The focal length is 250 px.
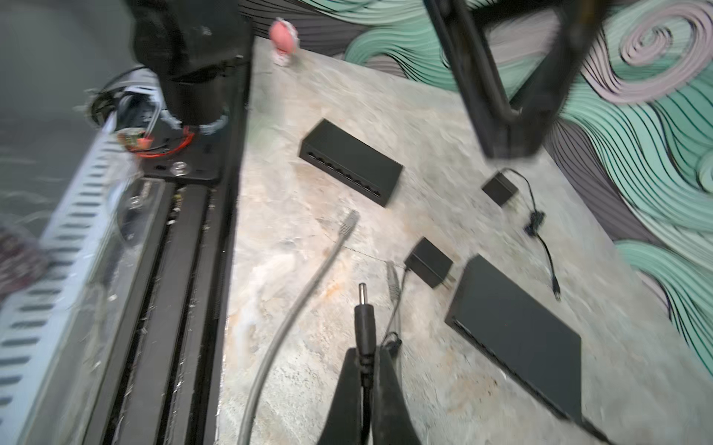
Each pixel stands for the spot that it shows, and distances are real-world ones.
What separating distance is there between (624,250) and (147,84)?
0.882 meters

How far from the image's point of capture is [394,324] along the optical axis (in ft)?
0.895

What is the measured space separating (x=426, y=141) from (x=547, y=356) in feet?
1.186

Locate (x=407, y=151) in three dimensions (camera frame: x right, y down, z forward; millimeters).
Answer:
(73, -112, 450)

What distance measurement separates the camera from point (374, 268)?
0.990ft

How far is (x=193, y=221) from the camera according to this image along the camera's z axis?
25.7 centimetres

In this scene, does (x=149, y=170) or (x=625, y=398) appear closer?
(x=149, y=170)

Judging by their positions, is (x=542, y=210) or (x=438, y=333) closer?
(x=438, y=333)

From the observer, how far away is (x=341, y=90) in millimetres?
482

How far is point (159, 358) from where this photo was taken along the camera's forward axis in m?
0.194

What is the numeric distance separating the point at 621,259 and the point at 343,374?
2.201 feet

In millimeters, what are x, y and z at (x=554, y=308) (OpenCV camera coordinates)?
(275, 124, 368)

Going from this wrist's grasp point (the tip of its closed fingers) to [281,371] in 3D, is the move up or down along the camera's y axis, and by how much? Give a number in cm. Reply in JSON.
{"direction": "down", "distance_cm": 7.4}

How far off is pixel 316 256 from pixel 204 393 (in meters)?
0.143

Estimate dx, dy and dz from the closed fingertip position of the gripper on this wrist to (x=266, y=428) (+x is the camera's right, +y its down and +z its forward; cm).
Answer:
(-7.7, 10.2, 10.0)

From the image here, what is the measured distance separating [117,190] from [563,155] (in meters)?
0.866

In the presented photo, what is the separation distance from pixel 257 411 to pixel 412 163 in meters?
0.372

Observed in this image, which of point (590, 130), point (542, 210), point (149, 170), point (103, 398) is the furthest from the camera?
point (590, 130)

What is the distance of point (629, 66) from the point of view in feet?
1.782

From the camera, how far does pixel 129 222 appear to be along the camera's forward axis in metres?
0.235

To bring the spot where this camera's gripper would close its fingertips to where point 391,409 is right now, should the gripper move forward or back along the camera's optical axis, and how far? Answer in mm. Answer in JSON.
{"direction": "back", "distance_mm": 29}

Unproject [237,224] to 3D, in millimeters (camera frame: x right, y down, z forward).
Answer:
(-140, 7, 273)

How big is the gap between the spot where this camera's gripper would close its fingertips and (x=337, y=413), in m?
0.031

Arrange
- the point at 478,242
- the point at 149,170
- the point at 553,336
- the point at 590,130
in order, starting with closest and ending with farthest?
the point at 149,170
the point at 553,336
the point at 478,242
the point at 590,130

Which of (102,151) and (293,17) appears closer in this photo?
(102,151)

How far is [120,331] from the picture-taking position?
194 millimetres

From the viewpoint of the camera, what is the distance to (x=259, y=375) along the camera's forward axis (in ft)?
0.687
